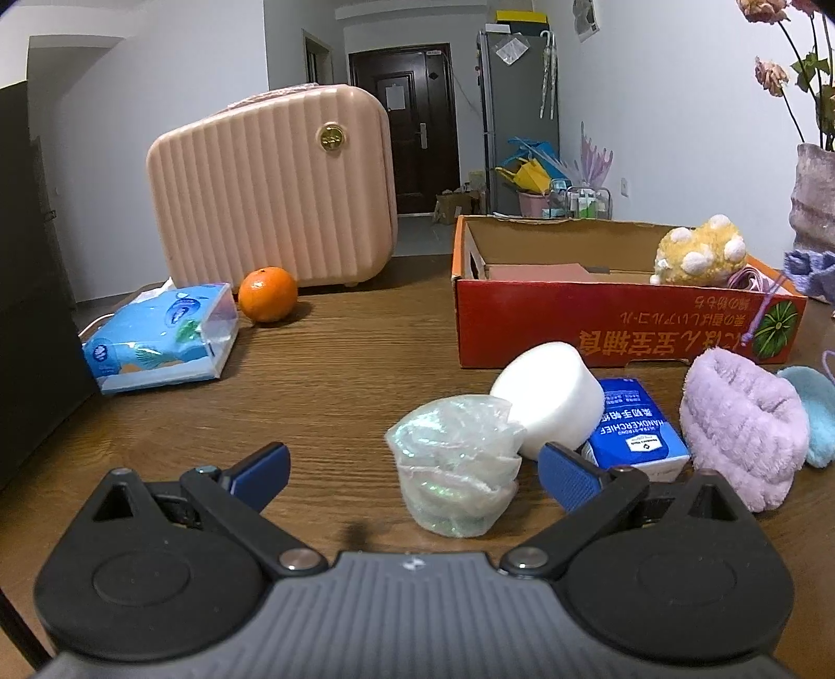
Q1. Could you tell me the width of the crinkly iridescent bag (millimeters)?
A1. 53 mm

Q2. Now find how far the bench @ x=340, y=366 is from the crinkly iridescent bag @ x=457, y=470. In millimeters, please.
A2. 182 mm

